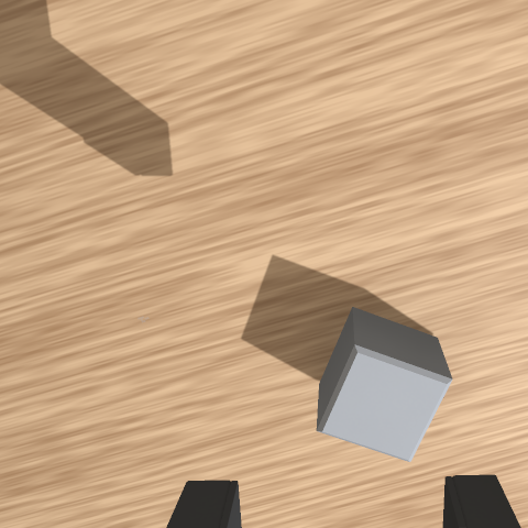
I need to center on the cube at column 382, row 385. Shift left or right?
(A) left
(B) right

B

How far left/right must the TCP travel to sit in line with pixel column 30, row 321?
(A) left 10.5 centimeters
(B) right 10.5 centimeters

A

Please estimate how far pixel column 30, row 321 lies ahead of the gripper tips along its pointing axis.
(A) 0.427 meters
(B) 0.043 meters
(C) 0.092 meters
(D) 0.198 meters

C

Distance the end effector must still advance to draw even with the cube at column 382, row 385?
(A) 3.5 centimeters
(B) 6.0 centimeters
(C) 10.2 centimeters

B

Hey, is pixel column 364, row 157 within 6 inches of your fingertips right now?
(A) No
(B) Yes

B

